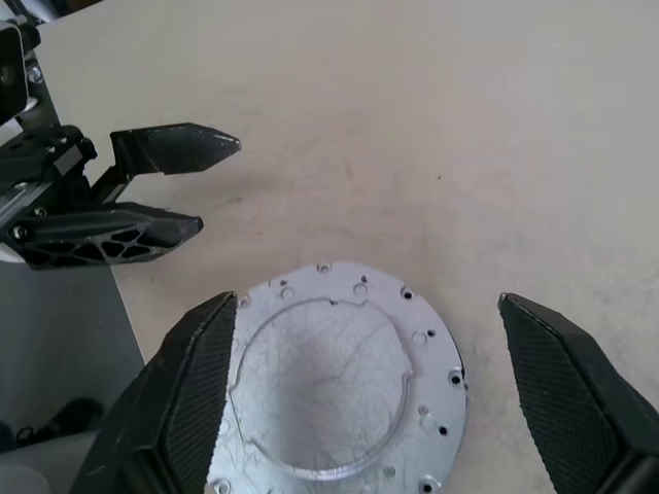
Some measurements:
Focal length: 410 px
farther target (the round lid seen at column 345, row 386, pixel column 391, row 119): Pixel column 391, row 119
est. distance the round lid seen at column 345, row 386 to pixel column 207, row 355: 6.5 centimeters
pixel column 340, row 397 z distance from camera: 13.0 centimeters
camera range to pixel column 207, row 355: 8.0 centimeters
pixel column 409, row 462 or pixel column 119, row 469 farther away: Pixel column 409, row 462
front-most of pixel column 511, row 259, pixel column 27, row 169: Pixel column 27, row 169
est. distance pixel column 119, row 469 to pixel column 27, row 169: 15.4 centimeters
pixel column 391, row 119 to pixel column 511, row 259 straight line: 12.9 centimeters
